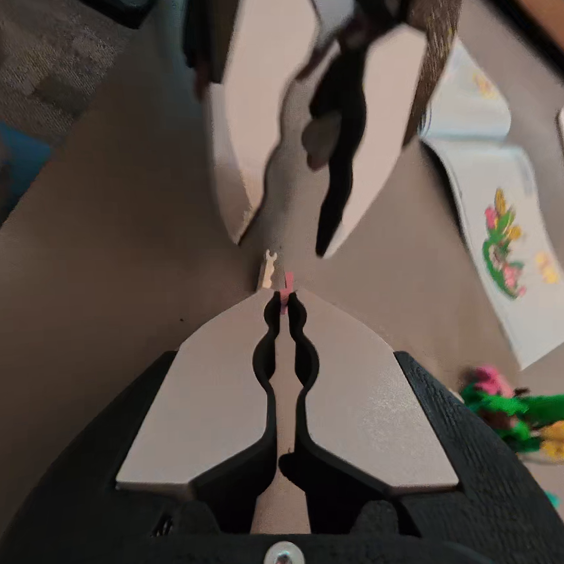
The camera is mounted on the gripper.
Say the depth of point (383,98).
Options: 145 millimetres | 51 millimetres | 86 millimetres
145 millimetres

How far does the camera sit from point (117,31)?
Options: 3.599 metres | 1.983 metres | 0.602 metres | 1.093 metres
1.093 metres

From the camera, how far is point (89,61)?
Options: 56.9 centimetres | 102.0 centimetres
102.0 centimetres

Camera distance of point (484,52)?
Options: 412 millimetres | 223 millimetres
412 millimetres

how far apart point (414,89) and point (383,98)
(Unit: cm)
1.6 centimetres

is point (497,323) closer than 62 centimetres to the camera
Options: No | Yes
Yes

